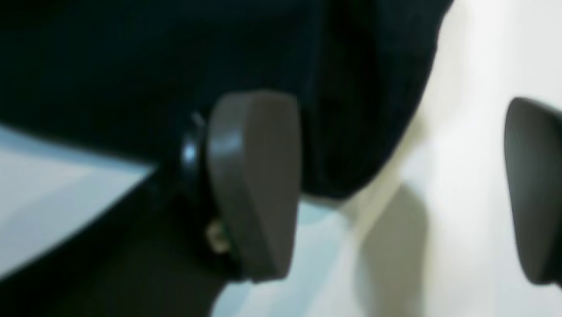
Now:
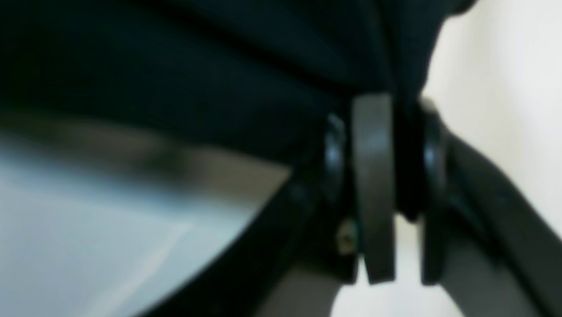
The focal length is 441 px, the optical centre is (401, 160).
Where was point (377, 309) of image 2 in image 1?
[474, 291]
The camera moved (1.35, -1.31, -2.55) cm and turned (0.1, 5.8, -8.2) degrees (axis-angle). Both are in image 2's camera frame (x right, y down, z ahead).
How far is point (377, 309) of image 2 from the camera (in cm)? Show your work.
In image 1: (474, 291)
Lens distortion: small
Corrected for the turn = (474, 291) rotated by (-0.1, -5.8, 8.2) degrees = (410, 296)
Shift in x = 410 − 377 = 33 px
Pixels from centre = 410 − 401 = 9 px
Depth = (focal length × move right − pixels from centre × move ahead) ÷ shift = (441 × 1.35 − 9 × (-2.55)) ÷ 33 = (595.35 − (-22.95)) ÷ 33 = 618.3 ÷ 33 = 18.7 cm
